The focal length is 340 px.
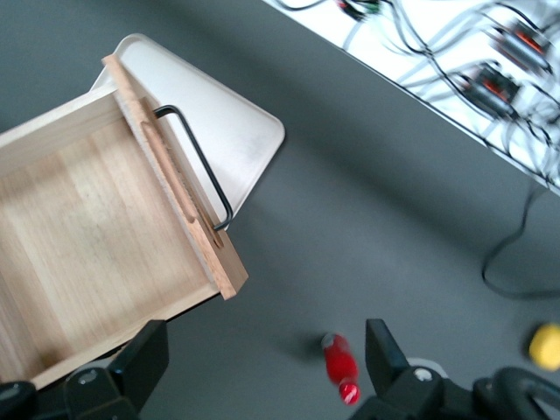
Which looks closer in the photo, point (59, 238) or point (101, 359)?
point (101, 359)

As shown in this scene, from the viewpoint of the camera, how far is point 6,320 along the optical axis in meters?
0.432

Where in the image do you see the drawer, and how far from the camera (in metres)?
(88,219), 0.460 metres

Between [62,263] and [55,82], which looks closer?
[62,263]

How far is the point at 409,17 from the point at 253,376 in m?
0.779

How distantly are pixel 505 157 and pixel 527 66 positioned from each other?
0.599ft

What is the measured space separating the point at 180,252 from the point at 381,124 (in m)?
0.453

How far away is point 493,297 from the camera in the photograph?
0.658 m

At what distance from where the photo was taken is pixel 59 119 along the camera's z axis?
406mm

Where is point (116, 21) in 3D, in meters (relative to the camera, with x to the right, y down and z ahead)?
(-0.339, -0.382, 0.674)

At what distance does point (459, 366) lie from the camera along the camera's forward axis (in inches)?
25.85

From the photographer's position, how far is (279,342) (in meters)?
0.662

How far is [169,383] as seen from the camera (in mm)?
664

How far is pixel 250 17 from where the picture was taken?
2.200ft

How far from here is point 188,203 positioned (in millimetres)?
378

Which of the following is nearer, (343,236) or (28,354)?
(28,354)

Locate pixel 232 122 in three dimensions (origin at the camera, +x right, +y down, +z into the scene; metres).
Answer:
(-0.103, -0.175, 0.669)

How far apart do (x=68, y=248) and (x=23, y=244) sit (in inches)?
2.46
